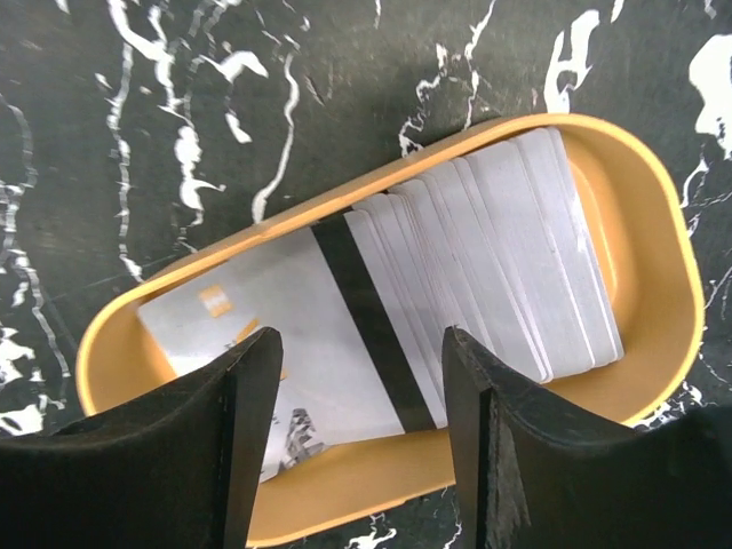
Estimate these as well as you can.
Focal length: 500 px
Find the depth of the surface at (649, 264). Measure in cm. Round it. 16 centimetres
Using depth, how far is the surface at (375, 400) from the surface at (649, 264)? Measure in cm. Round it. 11 centimetres
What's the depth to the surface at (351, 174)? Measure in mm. 176 millimetres
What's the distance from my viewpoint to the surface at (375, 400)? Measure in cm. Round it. 18 centimetres
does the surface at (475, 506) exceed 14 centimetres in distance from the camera no
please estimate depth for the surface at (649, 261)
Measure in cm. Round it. 16 centimetres
